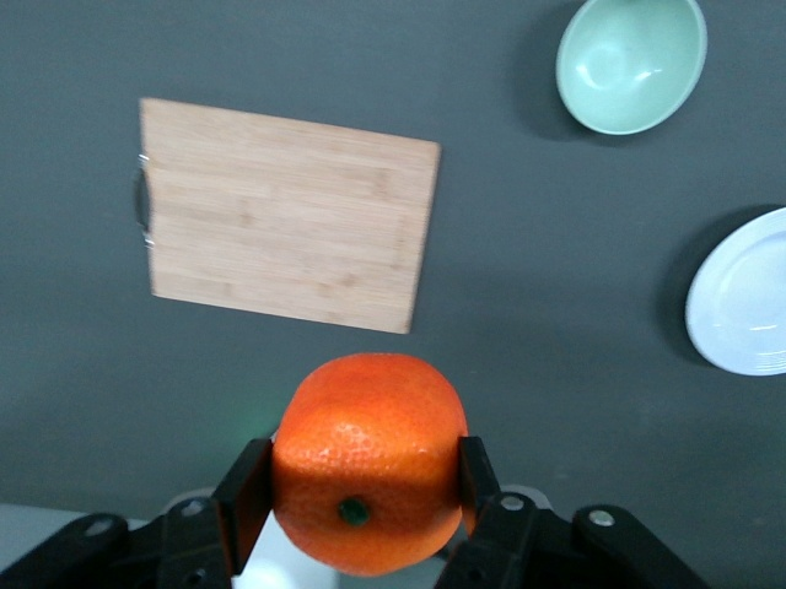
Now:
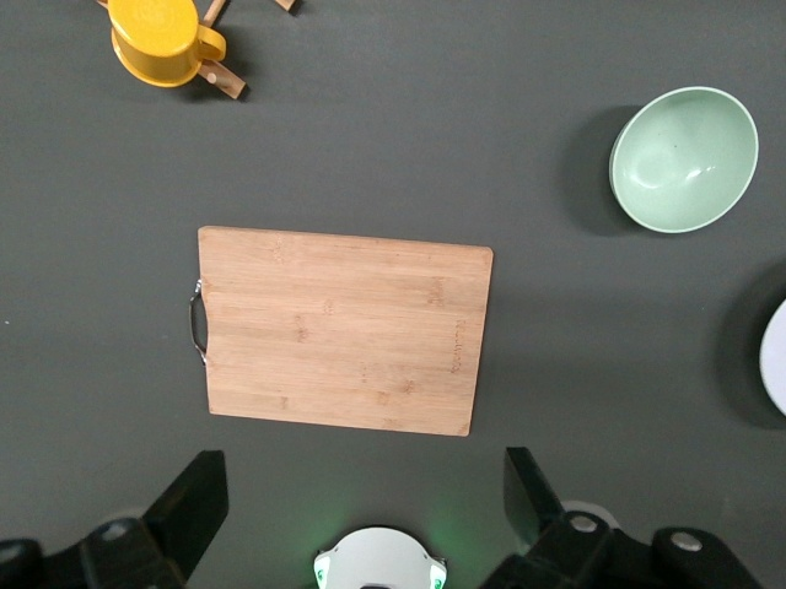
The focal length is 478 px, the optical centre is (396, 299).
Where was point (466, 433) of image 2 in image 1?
[404, 331]
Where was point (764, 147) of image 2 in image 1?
[715, 57]
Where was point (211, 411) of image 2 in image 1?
[154, 293]
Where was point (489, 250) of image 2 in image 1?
[436, 145]
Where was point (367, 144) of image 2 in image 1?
[319, 20]
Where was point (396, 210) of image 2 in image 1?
[345, 95]
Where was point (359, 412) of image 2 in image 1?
[301, 304]
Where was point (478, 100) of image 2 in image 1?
out of view
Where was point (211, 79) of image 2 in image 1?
out of view
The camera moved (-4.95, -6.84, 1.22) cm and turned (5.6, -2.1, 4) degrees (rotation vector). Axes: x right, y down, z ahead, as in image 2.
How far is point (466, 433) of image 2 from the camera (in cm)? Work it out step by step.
Same point in image 1: (404, 331)
Lens distortion: small
Without the rotation = (404, 331) rotated by (-5.6, 2.1, -4) degrees = (426, 377)
Parallax in y = 377 - 433 = -56 px
Pixels from centre = 377 - 299 = 78 px
Depth = (focal length * move down - pixels from centre * move ahead) / parallax = (478 * (-6.84) - 78 * 1.22) / (-56) = (-3269.52 - 95.16) / (-56) = -3364.68 / (-56) = 60.1 cm
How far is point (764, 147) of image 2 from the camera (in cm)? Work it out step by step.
Same point in image 1: (715, 57)
Lens distortion: small
Without the rotation = (715, 57) rotated by (-5.6, 2.1, -4) degrees = (710, 87)
Parallax in y = 87 - 147 = -60 px
Pixels from centre = 87 - 299 = -212 px
Depth = (focal length * move down - pixels from centre * move ahead) / parallax = (478 * (-6.84) - (-212) * 1.22) / (-60) = (-3269.52 - (-258.64)) / (-60) = -3010.88 / (-60) = 50.2 cm
